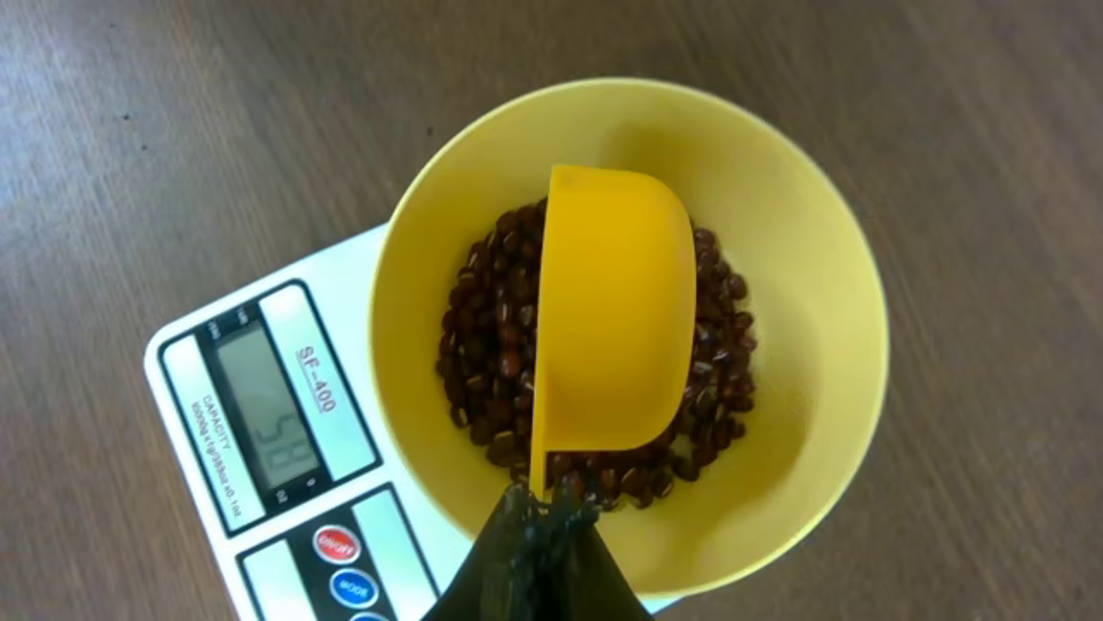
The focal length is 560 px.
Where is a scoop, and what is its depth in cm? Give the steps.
Position in the image: (617, 276)
Edge pixels: (608, 449), (624, 170)
Apparent span = √((624 − 608)² + (449 − 170)²) = 279 px
Actual span ≈ 5.8 cm
Distance from the camera = focal length × actual span ÷ apparent span = 560 × 5.8 ÷ 279 = 11.6 cm
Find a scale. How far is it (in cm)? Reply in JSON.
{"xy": [338, 545], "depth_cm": 17.5}
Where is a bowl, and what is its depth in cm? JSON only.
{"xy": [645, 126], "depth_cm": 14.7}
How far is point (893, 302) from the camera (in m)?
0.222
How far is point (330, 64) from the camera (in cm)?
22.4
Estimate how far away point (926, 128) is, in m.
0.237
